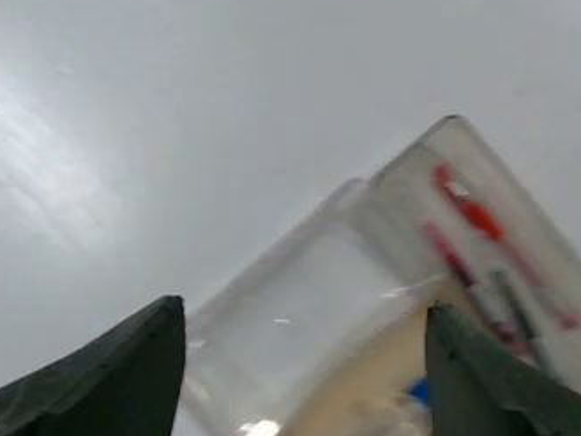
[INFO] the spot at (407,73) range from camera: 19.3 in.
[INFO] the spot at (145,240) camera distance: 17.5 in.
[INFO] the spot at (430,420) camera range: 16.8 in.
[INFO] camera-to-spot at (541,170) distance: 19.5 in.
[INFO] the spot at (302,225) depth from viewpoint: 18.2 in.
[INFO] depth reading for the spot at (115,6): 18.2 in.
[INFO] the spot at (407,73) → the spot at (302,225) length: 5.3 in.
